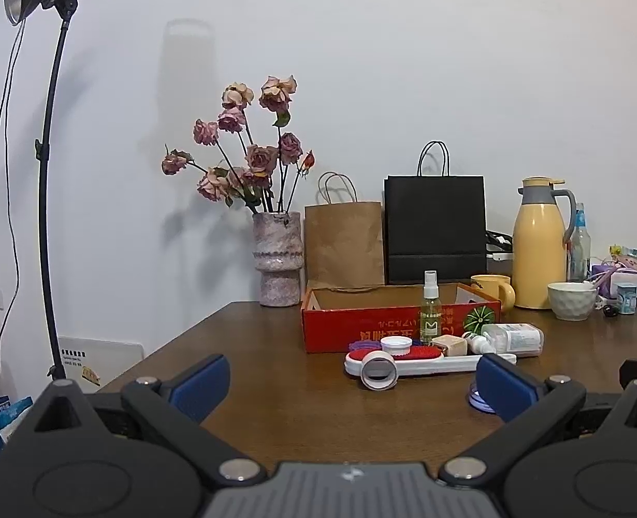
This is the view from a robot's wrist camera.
range to the surface at column 211, row 447 ... 6.7 centimeters
the surface at column 366, row 356 camera depth ... 47.2 centimeters
the surface at column 362, row 92 depth (from camera) ... 103.2 centimeters
viewer distance to the surface at column 632, row 160 ... 95.0 centimeters
